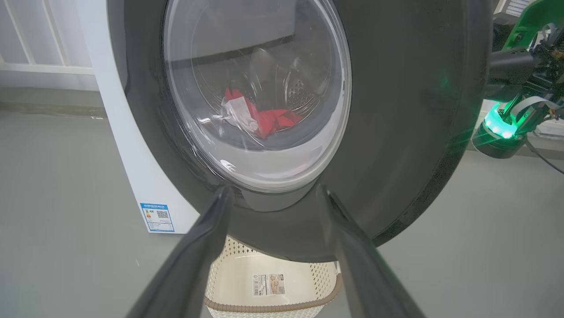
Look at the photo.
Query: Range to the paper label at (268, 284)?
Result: 0.528 metres.
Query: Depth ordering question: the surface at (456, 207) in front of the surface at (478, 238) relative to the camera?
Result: no
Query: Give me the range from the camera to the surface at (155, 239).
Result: It's about 0.564 metres away.
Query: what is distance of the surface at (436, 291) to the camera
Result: Depth: 0.599 metres.
